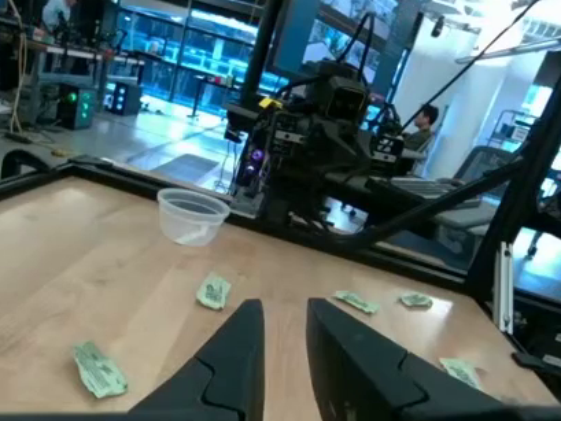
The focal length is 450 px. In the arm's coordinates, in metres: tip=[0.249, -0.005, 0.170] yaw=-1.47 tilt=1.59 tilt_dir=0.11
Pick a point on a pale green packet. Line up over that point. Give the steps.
Pale green packet: pixel (102, 375)
Going straight down, the gripper lands: below the picture
Offset right in the picture ≈ -0.070 m
Offset up in the picture ≈ 0.192 m
Picture right, in the arm's axes = (cos(yaw), sin(yaw)) = (cos(-1.47), sin(-1.47)) = (0.101, -0.995)
Picture up, in the arm's axes = (-sin(yaw), cos(yaw)) = (0.995, 0.101)
Move = offset right × picture right + offset up × picture up = -0.070 × (0.101, -0.995) + 0.192 × (0.995, 0.101) = (0.184, 0.089) m
New position = tip + move = (0.249, -0.005) + (0.184, 0.089) = (0.433, 0.084) m
Length of the move = √(0.184² + 0.089²) = 0.204 m
Lined up before the move (within 0.02 m)? 0.204 ≥ 0.02, so no
